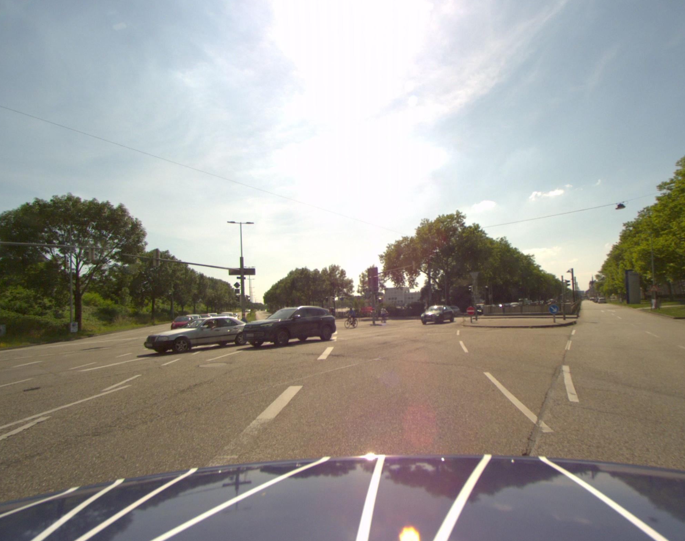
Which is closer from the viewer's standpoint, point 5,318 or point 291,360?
point 291,360

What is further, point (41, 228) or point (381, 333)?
point (41, 228)

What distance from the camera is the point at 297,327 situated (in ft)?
44.7

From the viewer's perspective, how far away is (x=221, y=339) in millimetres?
14344

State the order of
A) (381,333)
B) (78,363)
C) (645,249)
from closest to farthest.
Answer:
(78,363), (381,333), (645,249)

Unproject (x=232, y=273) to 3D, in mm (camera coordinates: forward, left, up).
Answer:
(27920, 8960, -325)

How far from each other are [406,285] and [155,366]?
142ft

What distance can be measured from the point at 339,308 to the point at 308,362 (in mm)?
50593

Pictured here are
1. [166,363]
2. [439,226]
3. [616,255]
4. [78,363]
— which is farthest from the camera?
[616,255]

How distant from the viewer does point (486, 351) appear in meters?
9.79

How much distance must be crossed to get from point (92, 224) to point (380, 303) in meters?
36.6

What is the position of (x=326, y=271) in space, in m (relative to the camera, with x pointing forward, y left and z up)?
(58.41, 2.44, -0.24)

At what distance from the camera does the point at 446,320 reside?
86.6 feet

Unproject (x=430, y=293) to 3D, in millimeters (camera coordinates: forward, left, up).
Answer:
(48059, -14277, -3639)

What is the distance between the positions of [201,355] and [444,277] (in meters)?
49.8

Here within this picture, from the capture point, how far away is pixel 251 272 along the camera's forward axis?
1119 inches

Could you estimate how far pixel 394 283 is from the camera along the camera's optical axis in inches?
2008

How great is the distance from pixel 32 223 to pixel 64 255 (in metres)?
6.04

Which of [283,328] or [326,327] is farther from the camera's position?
[326,327]

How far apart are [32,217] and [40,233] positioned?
1.35m

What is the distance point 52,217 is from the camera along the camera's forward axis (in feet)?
102

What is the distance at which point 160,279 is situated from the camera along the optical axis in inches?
2100

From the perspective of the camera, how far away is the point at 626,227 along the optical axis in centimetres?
5234
